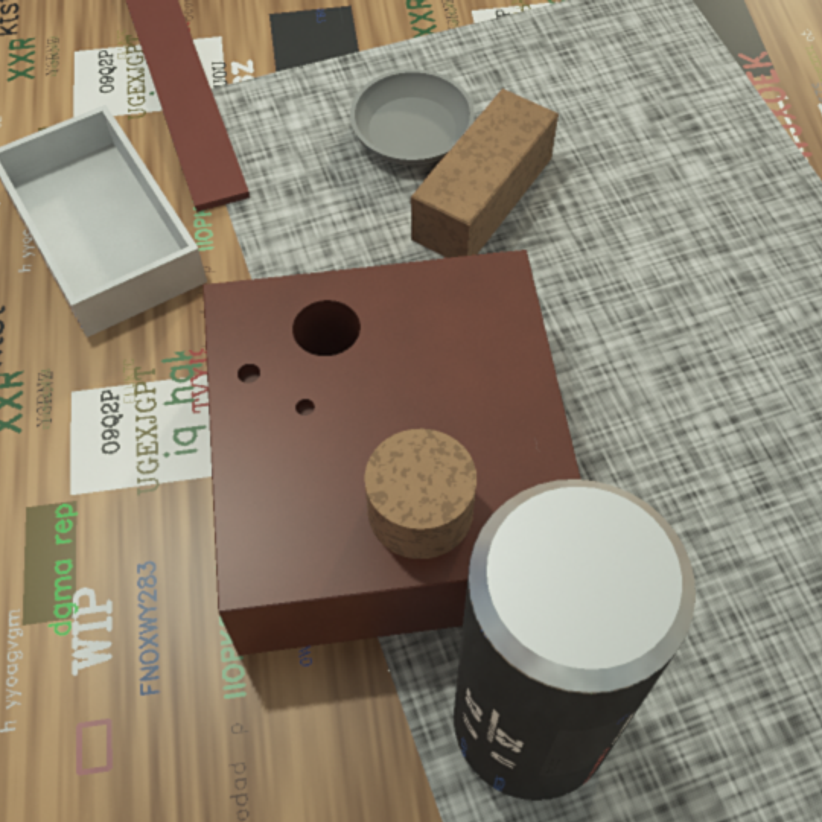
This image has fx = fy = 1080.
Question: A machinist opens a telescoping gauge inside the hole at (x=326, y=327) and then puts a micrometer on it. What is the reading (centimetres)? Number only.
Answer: 2.5

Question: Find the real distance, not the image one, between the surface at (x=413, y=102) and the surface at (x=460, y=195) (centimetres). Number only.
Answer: 8.7

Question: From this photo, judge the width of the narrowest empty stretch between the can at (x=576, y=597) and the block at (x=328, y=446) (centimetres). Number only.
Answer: 1.0

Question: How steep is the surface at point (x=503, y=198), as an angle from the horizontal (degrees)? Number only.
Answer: 90

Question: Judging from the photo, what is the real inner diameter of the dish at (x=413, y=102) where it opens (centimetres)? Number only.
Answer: 5.2

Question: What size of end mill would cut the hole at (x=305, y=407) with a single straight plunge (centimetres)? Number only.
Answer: 0.7

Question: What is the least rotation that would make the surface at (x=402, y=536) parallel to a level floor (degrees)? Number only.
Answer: 90

